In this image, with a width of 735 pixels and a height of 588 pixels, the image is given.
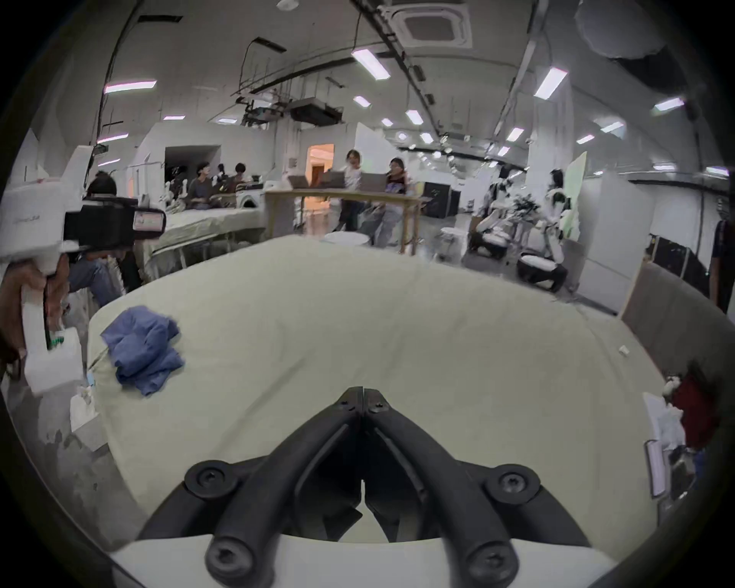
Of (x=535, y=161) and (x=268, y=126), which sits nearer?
(x=535, y=161)

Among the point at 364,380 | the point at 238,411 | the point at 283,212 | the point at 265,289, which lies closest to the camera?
the point at 238,411

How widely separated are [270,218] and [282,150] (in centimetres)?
579.7

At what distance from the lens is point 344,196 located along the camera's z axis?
180.3 centimetres

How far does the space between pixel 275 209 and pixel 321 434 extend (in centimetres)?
267.9

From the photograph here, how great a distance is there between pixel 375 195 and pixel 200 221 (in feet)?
4.66

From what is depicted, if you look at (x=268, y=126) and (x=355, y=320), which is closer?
(x=355, y=320)

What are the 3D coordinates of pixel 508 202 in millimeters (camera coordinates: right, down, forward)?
(2180, -1420, 2715)

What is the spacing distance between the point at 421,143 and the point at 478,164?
2.22 m

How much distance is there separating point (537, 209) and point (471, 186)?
5.61m

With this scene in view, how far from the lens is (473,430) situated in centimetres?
26.1

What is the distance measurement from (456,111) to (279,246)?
26.200 feet

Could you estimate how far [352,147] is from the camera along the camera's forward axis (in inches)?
230.57

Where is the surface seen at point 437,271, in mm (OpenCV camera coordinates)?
(288, -94, 868)

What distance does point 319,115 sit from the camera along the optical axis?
16.741 ft

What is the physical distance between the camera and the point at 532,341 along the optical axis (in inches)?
18.28

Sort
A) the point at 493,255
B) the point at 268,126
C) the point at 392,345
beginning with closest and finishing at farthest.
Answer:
the point at 392,345 → the point at 493,255 → the point at 268,126

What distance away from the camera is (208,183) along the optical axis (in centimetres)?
271.4

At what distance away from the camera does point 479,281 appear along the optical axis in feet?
2.70

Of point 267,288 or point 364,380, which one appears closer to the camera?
point 364,380

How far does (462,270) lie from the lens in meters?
0.92

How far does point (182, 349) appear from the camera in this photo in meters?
0.34

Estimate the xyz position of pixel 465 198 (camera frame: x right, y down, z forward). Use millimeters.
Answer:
(3474, -3397, 6756)
